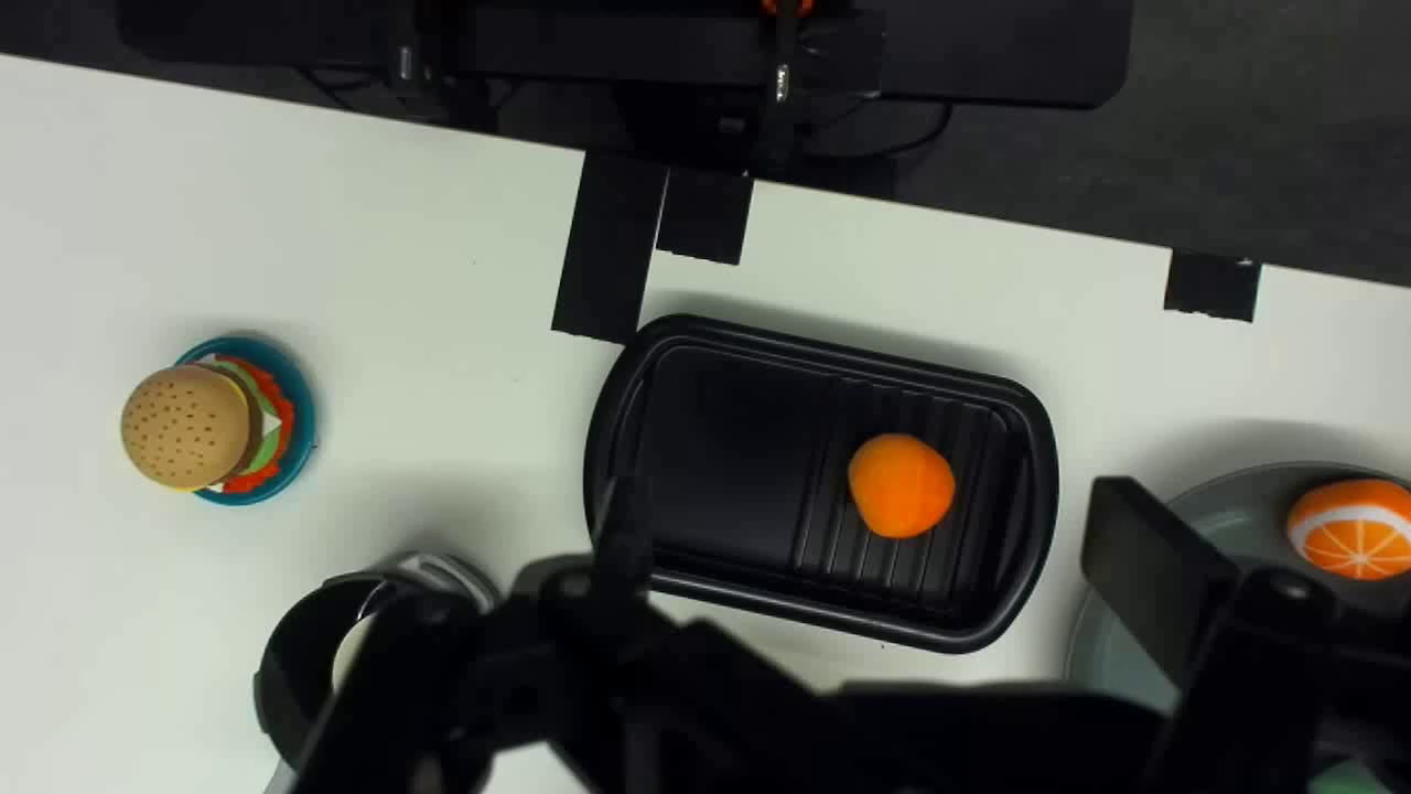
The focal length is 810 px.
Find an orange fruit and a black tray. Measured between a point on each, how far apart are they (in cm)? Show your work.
Orange fruit: at (898, 470), depth ≈ 43.7 cm
Black tray: at (736, 411), depth ≈ 47.9 cm
Difference across the image ≈ 9.2 cm
Depth difference = 47.9 - 43.7 = 4.2 cm
Straight-line distance = √(difference across the image² + depth difference²) = √(9.2² + 4.2²) = 10.1 cm
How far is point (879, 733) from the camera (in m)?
0.08
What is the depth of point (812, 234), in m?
0.48
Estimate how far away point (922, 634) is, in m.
0.45
